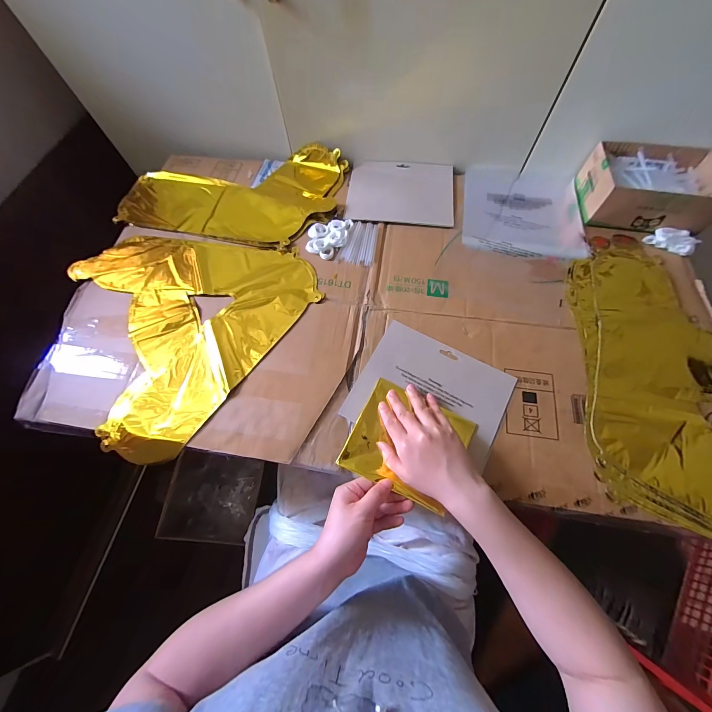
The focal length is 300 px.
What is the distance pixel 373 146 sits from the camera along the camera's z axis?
58.8 centimetres

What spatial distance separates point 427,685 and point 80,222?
44.56 inches

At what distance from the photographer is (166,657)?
0.977 ft

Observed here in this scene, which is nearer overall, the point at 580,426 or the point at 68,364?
the point at 580,426

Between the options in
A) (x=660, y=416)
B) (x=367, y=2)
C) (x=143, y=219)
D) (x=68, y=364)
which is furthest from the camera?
(x=143, y=219)

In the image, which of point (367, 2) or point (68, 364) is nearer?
point (367, 2)

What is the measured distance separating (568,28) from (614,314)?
0.402 meters

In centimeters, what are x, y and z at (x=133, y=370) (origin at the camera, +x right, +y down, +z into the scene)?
(-32.5, 2.1, 43.8)

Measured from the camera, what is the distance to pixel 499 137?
1.759 ft

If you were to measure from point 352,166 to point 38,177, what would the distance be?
73.9 cm

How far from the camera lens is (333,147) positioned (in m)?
0.584

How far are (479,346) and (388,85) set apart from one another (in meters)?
0.471

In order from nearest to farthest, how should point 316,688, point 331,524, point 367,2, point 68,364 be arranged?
point 316,688
point 331,524
point 367,2
point 68,364

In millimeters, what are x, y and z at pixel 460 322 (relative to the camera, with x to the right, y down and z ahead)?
(157, -51, 451)

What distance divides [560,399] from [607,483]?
10.9 cm

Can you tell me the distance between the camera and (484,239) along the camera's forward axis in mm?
518

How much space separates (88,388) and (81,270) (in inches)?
8.78

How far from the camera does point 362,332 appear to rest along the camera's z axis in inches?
17.88

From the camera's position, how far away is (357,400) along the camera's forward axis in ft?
1.354

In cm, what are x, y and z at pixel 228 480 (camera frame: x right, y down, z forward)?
(-38.1, 37.1, 89.0)

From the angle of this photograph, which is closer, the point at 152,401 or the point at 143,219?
the point at 152,401

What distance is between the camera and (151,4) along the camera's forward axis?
705mm

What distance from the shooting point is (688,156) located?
0.525 m
